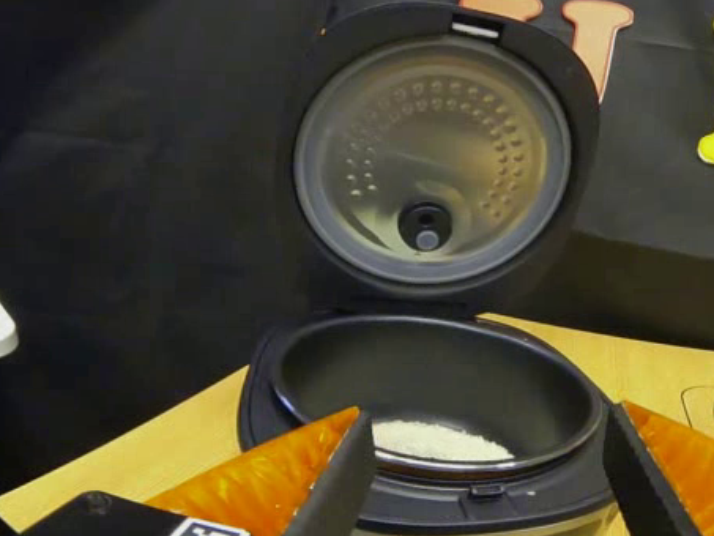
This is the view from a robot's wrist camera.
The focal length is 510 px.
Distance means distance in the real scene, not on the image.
how far away is the spot at pixel (576, 234) from the spot at pixel (516, 103)
50.4 cm

How distant is the spot at pixel (464, 186) from the spot at pixel (565, 147)?
7.8 cm

Would you say the spot at pixel (618, 330) lies more than 100 cm from where the camera is?
nope

Need to know the nearer one: the spot at pixel (565, 147) or the spot at pixel (662, 27).
the spot at pixel (565, 147)

